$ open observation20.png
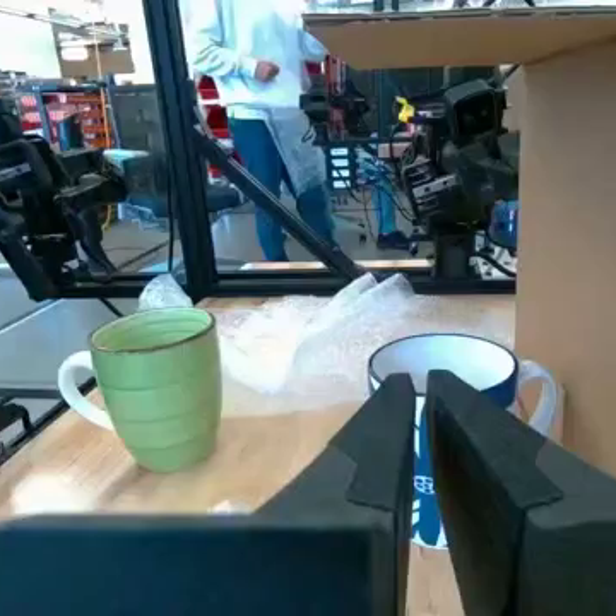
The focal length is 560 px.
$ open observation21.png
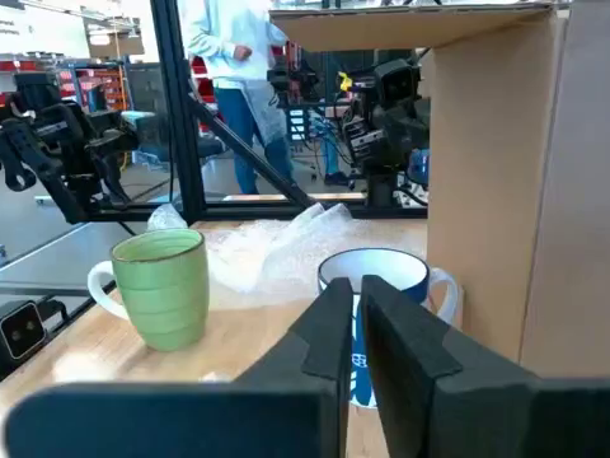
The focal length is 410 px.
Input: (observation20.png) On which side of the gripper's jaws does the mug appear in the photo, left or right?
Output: left
